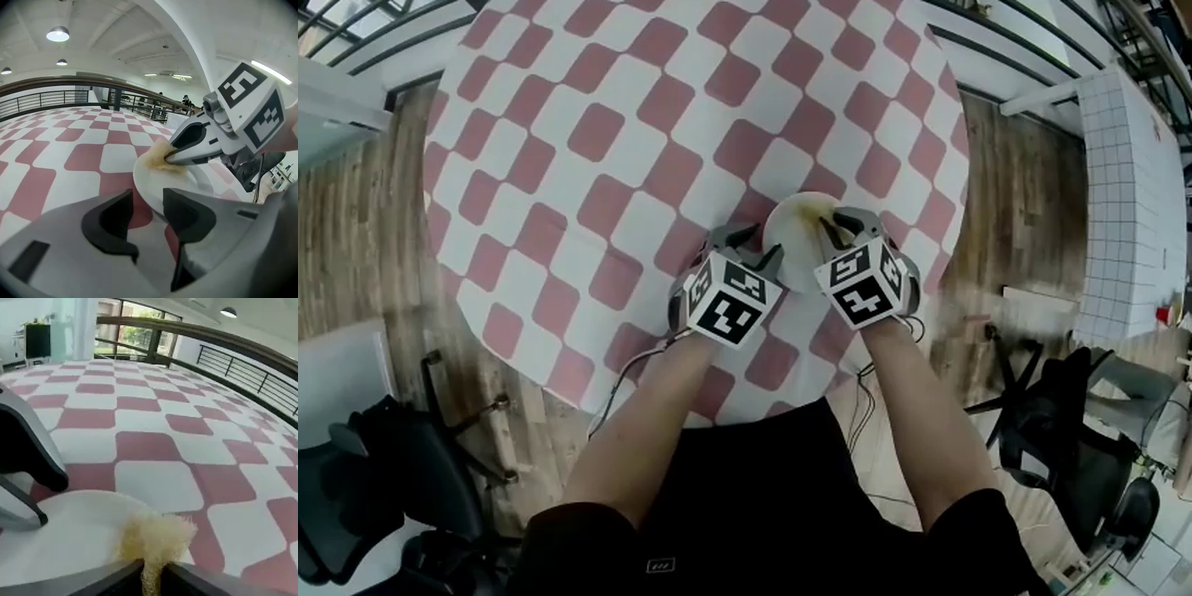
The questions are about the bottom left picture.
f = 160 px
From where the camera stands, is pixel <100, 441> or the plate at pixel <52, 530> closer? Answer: plate at pixel <52, 530>
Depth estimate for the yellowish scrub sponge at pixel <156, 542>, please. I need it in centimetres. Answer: 9
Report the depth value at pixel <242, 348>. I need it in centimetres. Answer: 66
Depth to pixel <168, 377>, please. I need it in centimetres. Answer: 55
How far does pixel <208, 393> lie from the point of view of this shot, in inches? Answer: 20
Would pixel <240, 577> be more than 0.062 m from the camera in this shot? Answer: Yep
